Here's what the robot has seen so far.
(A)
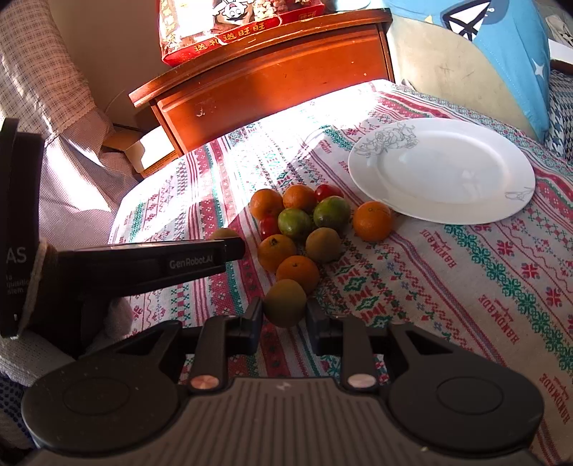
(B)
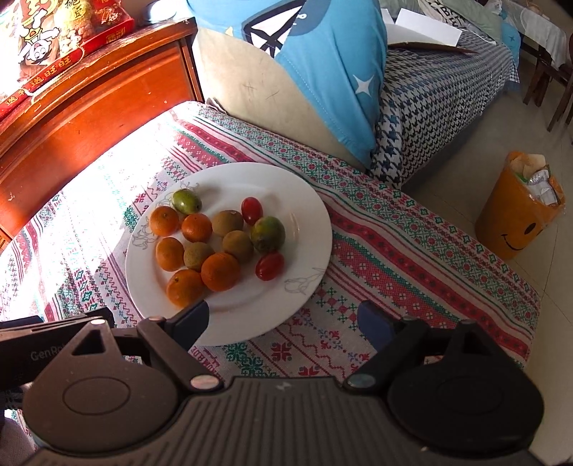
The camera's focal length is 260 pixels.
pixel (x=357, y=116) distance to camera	0.241m
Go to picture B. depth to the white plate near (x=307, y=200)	0.255m
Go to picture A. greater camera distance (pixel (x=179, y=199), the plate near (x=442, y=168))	Pixel (x=179, y=199)
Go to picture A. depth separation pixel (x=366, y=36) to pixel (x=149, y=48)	0.208m
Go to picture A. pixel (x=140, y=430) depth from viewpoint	0.037m
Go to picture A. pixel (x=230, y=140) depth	0.418m
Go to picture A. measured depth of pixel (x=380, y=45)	0.381m
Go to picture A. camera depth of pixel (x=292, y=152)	0.338m
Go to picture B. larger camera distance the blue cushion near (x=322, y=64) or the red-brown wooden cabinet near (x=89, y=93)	The red-brown wooden cabinet
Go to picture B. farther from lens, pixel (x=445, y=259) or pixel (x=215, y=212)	Pixel (x=215, y=212)
